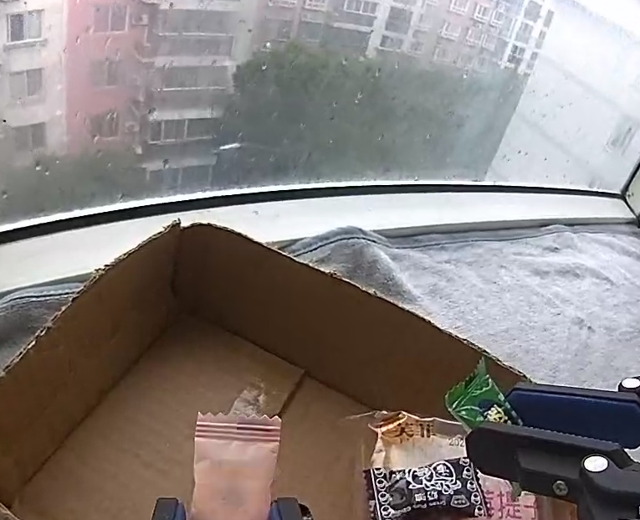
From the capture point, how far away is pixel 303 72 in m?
0.33

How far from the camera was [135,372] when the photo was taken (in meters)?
0.25

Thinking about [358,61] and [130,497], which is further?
[358,61]

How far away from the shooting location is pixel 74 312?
19.6 centimetres

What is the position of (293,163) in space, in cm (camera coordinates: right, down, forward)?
(-1.8, -7.0, 37.1)

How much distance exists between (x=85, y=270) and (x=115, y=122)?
0.297 ft

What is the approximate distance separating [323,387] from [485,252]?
247mm

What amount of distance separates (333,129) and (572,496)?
30.1cm

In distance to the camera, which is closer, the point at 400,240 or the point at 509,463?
the point at 509,463

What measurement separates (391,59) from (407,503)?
0.974ft

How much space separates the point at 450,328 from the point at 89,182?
25.7cm

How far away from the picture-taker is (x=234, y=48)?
0.29 m

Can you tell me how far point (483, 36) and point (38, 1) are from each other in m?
0.32

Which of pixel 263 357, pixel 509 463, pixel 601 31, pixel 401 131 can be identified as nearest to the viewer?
pixel 509 463

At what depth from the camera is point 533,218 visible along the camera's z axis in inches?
20.69

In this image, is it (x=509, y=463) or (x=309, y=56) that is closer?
(x=509, y=463)

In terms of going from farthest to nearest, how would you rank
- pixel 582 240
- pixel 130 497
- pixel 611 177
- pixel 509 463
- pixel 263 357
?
1. pixel 611 177
2. pixel 582 240
3. pixel 263 357
4. pixel 130 497
5. pixel 509 463

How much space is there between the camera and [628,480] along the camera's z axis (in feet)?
0.35

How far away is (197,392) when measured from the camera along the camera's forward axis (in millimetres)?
247

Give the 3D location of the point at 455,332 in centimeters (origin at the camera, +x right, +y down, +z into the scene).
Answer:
(9.6, 4.7, 35.3)

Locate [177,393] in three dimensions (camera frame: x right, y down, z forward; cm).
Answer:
(-7.1, 6.6, 24.3)

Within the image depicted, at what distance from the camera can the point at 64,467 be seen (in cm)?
19.3

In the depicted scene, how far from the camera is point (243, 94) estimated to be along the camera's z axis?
1.036 feet
